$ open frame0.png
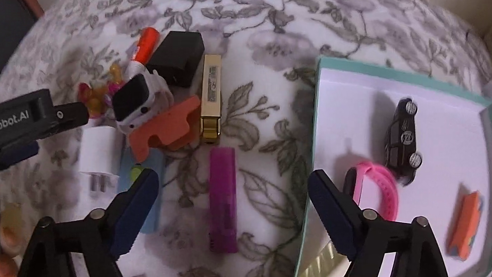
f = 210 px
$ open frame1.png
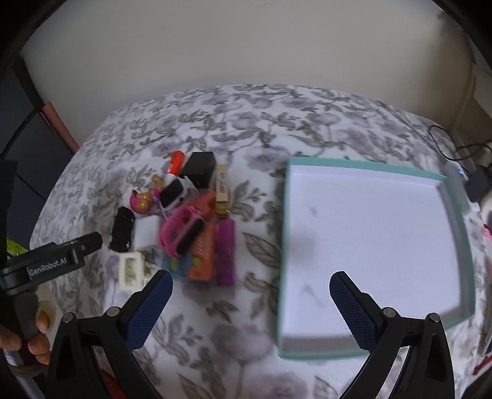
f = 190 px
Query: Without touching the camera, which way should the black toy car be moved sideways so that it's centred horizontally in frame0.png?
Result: left
